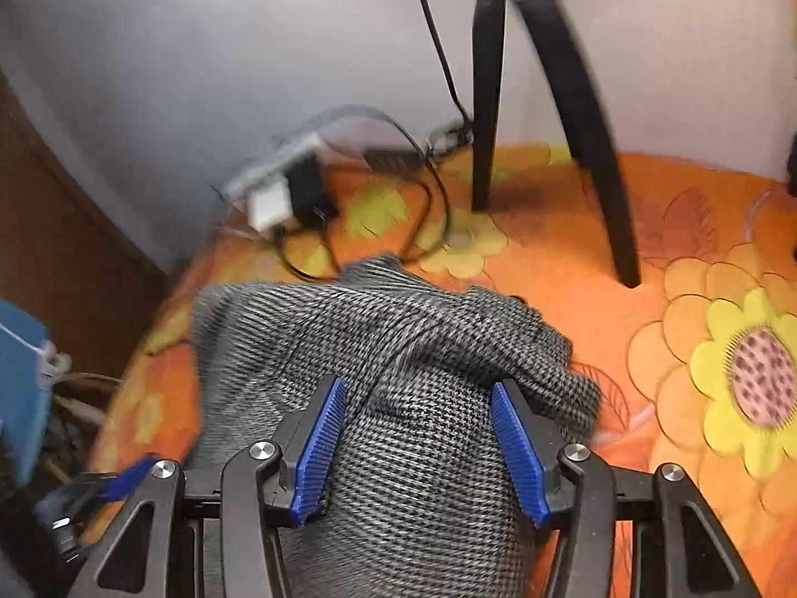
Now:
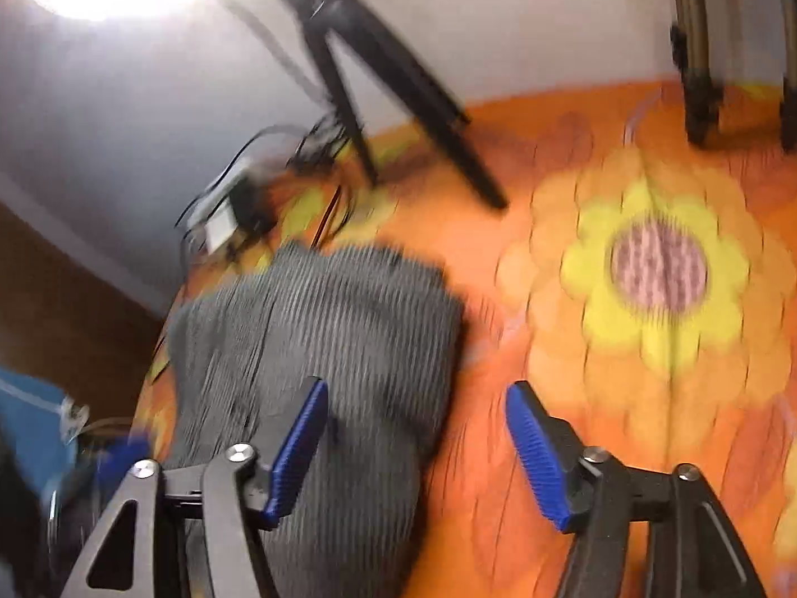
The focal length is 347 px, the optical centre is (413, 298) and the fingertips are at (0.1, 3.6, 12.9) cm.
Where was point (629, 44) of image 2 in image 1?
[756, 136]
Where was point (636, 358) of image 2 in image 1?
[739, 460]
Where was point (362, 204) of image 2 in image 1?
[461, 226]
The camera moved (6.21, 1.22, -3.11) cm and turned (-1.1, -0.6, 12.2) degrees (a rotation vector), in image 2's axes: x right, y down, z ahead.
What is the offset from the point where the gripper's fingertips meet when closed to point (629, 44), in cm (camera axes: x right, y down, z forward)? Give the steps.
Match in image 1: (756, 136)
Lens distortion: too large to triangulate
Depth ≈ 15.5 cm
Right of the camera ≈ 15.0 cm
Down from the camera ≈ -17.7 cm
Offset = (right, down, depth) − fingertips = (15.0, -17.7, 15.5) − (0.1, 3.6, 12.9) = (14.9, -21.3, 2.6) cm
Is that point where the fingertips would close? no
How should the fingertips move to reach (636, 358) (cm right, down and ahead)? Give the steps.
Match in image 1: (739, 460)
Lens distortion: too large to triangulate
Depth ≈ 11.3 cm
Right of the camera ≈ 8.7 cm
Down from the camera ≈ 2.3 cm
Offset = (right, down, depth) − fingertips = (8.7, 2.3, 11.3) − (0.1, 3.6, 12.9) = (8.6, -1.3, -1.6) cm
Is that point where the fingertips would close? no
